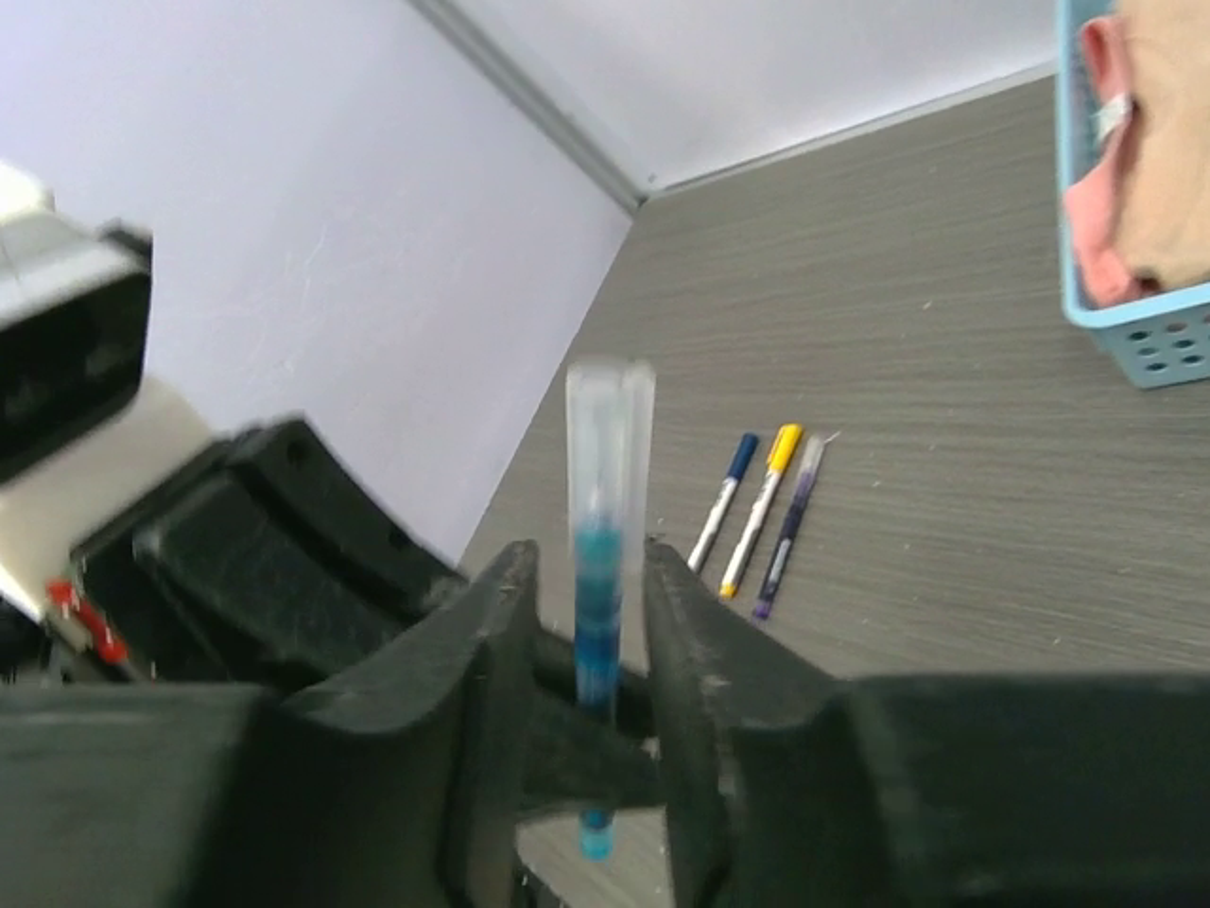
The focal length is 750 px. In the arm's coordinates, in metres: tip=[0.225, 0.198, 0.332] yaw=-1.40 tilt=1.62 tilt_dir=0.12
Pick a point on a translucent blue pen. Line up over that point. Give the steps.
Translucent blue pen: pixel (611, 396)
Where the gripper would land: (1091, 882)
Gap right in the image ≈ 0.030 m (as if seen from straight overhead; perspective puts the point's pixel left of the landing spot)
Gap up in the image ≈ 0.002 m
Image right, in the arm's axes = (cos(yaw), sin(yaw)) = (cos(-1.40), sin(-1.40)) = (0.170, -0.985)
Image up, in the arm's axes = (-sin(yaw), cos(yaw)) = (0.985, 0.170)
Move = gap right * image right + gap up * image up = 0.030 * (0.170, -0.985) + 0.002 * (0.985, 0.170) = (0.007, -0.029) m
New position = tip + move = (0.225, 0.198) + (0.007, -0.029) = (0.232, 0.169) m
Length of the move = sqrt(0.007^2 + (-0.029)^2) = 0.030 m
Lined up before the move (within 0.02 m)? 0.030 >= 0.02, so no
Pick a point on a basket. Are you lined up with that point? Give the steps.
Basket: pixel (1158, 335)
Where the gripper would land: (1091, 882)
Gap right in the image ≈ 0.139 m
Gap up in the image ≈ 0.204 m
Image right, in the arm's axes = (cos(yaw), sin(yaw)) = (cos(-1.40), sin(-1.40)) = (0.170, -0.985)
Image up, in the arm's axes = (-sin(yaw), cos(yaw)) = (0.985, 0.170)
Move = gap right * image right + gap up * image up = 0.139 * (0.170, -0.985) + 0.204 * (0.985, 0.170) = (0.225, -0.102) m
New position = tip + move = (0.225, 0.198) + (0.225, -0.102) = (0.450, 0.096) m
Length of the move = sqrt(0.225^2 + (-0.102)^2) = 0.247 m
Lined up (within 0.02 m)? 0.247 >= 0.02, so no
